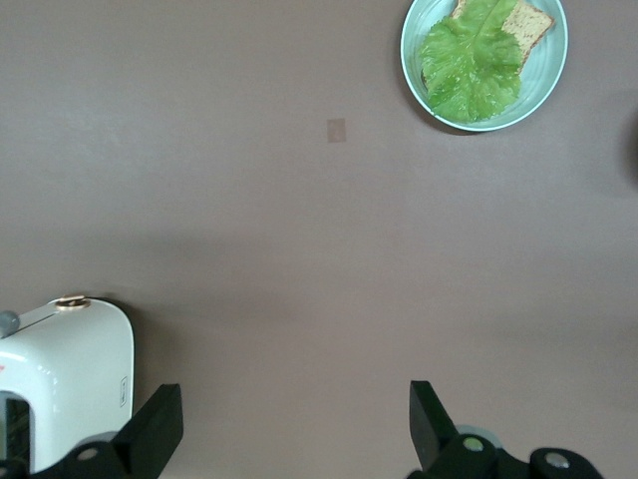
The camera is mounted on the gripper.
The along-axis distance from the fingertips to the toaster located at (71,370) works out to 245 millimetres.
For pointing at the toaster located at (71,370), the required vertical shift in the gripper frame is down.
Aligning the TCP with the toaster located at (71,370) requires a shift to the left.
